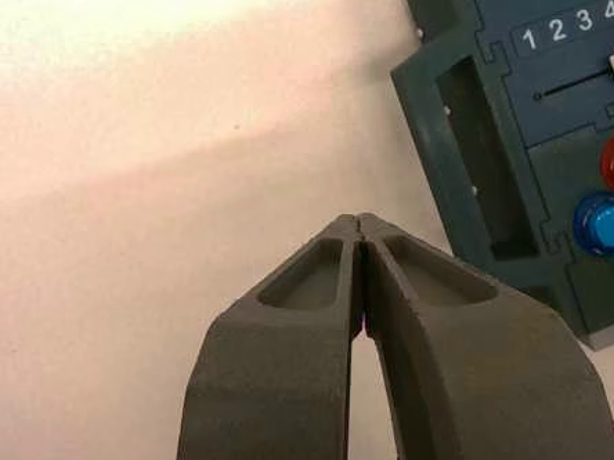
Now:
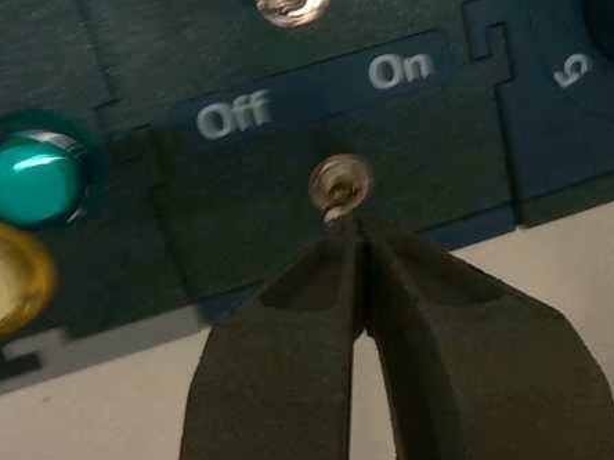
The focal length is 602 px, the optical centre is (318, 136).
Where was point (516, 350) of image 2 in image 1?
on the gripper
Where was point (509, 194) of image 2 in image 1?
out of view
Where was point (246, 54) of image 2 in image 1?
out of view
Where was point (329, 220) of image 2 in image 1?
out of view
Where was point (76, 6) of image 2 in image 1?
out of view
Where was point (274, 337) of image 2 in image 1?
on the gripper
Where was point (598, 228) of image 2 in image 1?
out of view
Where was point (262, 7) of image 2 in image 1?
out of view
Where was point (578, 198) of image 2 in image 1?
out of view
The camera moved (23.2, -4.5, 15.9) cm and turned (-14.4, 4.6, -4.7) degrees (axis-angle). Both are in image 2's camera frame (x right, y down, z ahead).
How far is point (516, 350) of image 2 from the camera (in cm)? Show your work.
In image 1: it moves with the camera, so can't triangulate
Depth by eye ≈ 7.7 cm
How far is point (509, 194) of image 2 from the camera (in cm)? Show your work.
In image 1: out of view, so can't triangulate
Depth by eye ≈ 17.3 cm
